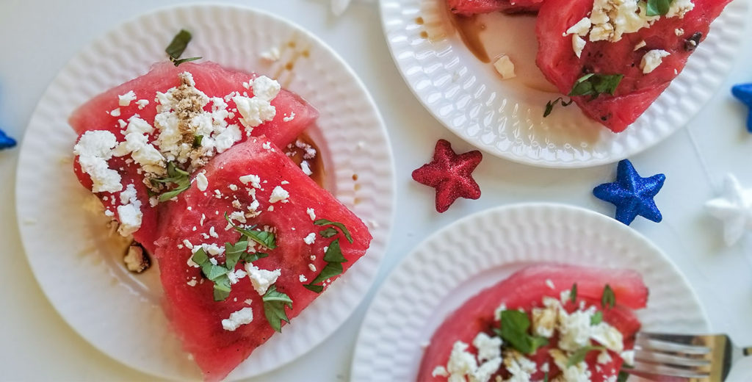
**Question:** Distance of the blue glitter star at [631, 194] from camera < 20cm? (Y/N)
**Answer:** N

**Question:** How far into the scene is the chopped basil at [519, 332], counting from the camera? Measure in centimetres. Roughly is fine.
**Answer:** 42

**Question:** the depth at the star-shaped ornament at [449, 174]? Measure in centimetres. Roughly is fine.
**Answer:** 45

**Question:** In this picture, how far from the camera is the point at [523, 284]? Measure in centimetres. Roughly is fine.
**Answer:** 43

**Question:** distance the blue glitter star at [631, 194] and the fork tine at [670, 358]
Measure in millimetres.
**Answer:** 93

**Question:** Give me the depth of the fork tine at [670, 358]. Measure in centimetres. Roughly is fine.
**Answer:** 43

